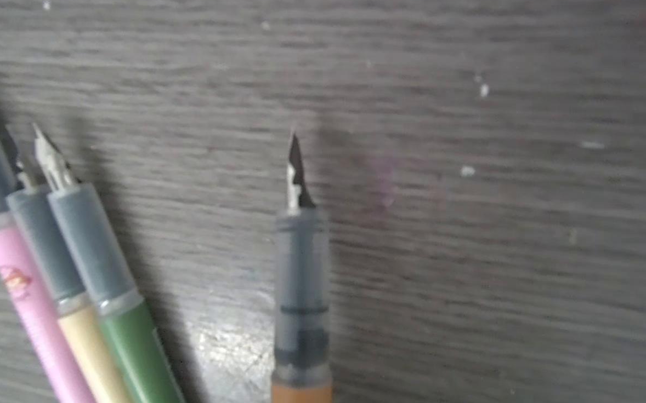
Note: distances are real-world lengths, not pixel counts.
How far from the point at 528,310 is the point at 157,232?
88 millimetres

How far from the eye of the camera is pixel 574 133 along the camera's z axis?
0.073 meters

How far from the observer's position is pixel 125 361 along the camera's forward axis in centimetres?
8.9

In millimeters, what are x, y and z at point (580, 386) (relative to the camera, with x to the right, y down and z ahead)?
(55, 37, 79)

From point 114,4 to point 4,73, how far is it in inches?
1.44

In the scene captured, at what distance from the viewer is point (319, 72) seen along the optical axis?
79mm

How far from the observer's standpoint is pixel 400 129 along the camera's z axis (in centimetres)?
7.8

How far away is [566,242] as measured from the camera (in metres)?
0.075

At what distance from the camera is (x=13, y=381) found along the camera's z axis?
0.358 ft

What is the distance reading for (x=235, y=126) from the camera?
0.084 metres

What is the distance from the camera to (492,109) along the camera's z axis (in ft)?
0.244

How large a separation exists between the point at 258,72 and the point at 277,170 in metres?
0.020

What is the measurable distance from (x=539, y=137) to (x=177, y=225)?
0.081 m

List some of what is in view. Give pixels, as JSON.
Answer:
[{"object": "brown pen", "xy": [301, 303]}]

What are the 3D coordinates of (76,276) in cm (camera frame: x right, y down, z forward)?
(-6.4, 1.8, 9.0)
